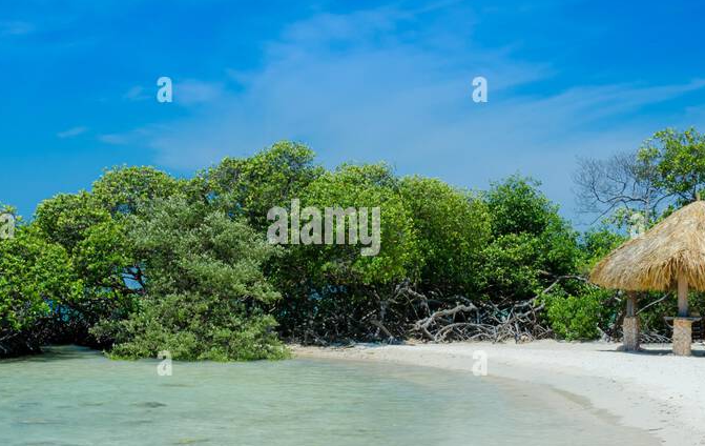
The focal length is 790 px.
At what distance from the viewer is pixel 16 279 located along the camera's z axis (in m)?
19.0

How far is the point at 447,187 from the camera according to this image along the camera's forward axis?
22467 millimetres

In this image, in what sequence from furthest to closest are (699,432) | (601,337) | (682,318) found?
(601,337), (682,318), (699,432)

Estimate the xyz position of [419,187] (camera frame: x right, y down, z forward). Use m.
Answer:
(1.86, -0.96, 22.33)

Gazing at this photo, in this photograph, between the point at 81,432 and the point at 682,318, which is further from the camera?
the point at 682,318

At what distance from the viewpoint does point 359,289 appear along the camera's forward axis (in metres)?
23.0

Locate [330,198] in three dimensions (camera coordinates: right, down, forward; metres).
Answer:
(-0.60, -0.63, 20.99)

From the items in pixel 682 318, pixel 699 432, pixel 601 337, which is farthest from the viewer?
pixel 601 337

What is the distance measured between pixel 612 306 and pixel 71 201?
15154 millimetres

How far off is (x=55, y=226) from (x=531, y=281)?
13782 millimetres

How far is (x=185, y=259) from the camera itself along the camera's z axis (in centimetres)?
1962

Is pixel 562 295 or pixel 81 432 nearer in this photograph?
pixel 81 432

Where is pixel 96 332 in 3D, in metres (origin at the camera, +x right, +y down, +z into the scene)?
(-6.83, 2.93, 20.72)

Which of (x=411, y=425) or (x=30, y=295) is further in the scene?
(x=30, y=295)

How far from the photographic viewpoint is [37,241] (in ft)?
66.6

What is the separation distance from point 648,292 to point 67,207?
1645 centimetres

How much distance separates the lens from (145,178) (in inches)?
901

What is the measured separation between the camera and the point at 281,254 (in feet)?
69.5

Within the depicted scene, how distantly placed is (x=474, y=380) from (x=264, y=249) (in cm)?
718

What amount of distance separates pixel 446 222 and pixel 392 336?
365cm

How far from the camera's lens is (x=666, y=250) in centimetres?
1708

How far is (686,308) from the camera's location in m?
17.1

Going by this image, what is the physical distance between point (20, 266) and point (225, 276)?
5205 millimetres
